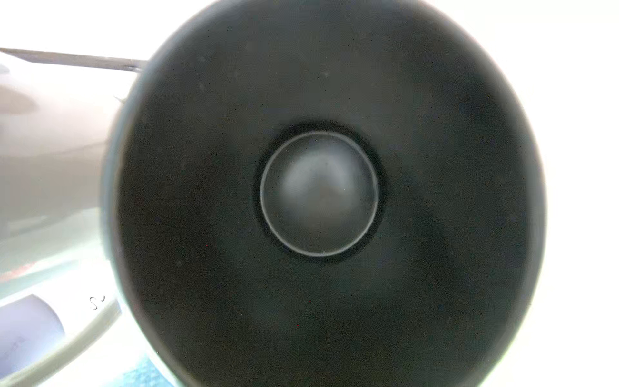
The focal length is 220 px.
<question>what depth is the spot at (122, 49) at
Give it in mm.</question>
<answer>141 millimetres</answer>
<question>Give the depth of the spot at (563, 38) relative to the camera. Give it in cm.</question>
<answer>11.6 centimetres</answer>
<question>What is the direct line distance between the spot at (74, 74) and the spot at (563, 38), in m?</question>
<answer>0.280 metres</answer>
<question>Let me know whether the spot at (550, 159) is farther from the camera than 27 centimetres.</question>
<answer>No</answer>
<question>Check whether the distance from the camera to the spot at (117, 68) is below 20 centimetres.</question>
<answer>Yes</answer>
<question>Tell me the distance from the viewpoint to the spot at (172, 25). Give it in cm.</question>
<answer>13.5 centimetres</answer>
